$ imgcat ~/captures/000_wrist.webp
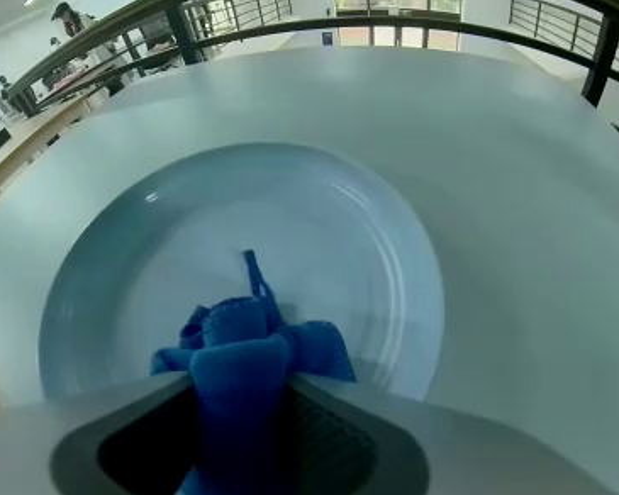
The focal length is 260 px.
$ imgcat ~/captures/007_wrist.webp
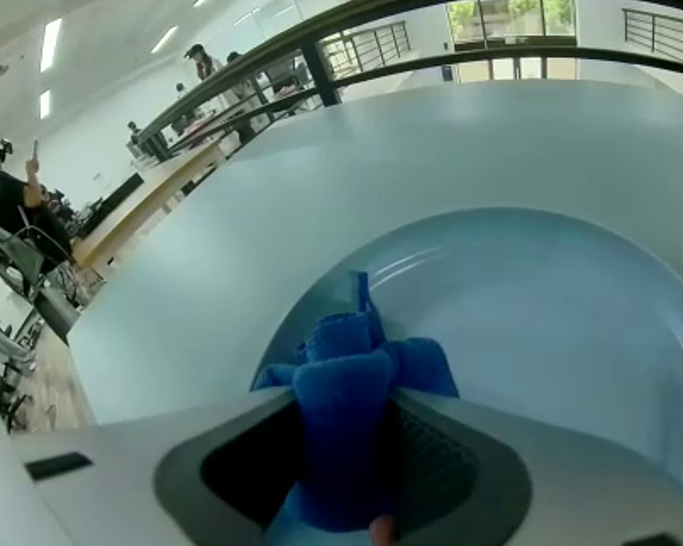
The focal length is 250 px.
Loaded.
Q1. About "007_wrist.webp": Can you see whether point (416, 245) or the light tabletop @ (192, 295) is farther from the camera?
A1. light tabletop @ (192, 295)

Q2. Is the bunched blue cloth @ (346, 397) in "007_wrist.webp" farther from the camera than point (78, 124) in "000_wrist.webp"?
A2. no

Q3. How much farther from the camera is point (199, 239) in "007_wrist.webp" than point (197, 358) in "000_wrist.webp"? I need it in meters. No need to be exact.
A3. 0.27

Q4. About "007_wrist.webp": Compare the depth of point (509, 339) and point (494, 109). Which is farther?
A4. point (494, 109)

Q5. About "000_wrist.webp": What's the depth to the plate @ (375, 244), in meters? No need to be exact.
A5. 0.17

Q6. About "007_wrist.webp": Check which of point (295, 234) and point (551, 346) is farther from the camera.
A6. point (295, 234)

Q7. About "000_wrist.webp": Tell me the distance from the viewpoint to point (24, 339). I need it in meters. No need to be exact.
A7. 0.13

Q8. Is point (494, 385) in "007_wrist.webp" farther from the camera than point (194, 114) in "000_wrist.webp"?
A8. no

